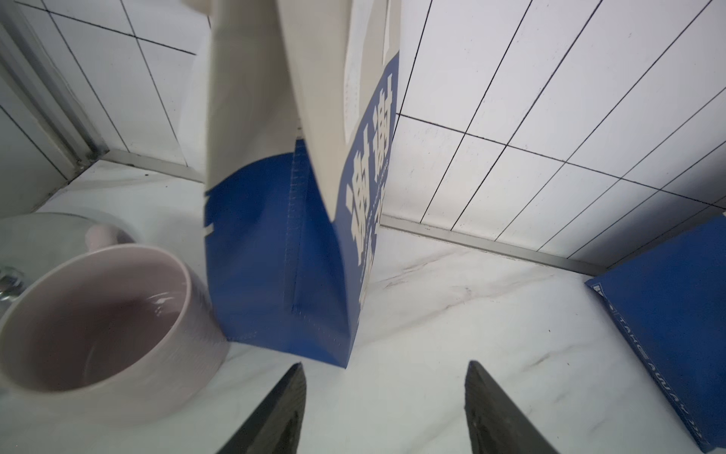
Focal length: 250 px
Compared with the fingertips, the pink mug seen at 98,314 sits off to the side by 0.208 metres to the left.
The pink mug seen at 98,314 lies ahead of the gripper tips, along the gripper axis, by 0.080 metres.
